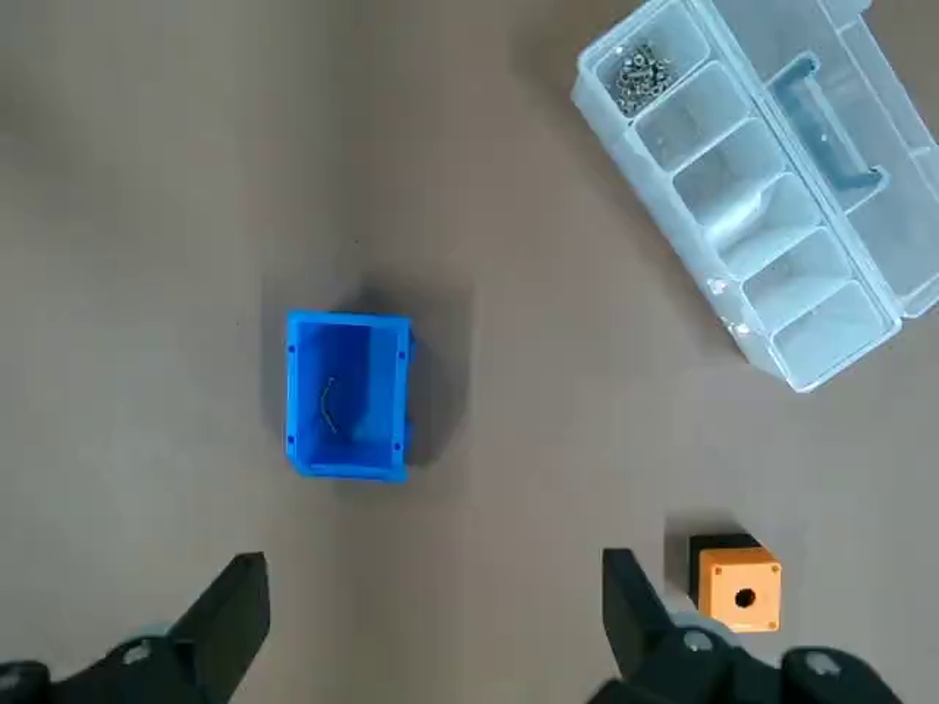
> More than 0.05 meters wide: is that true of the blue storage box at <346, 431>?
yes
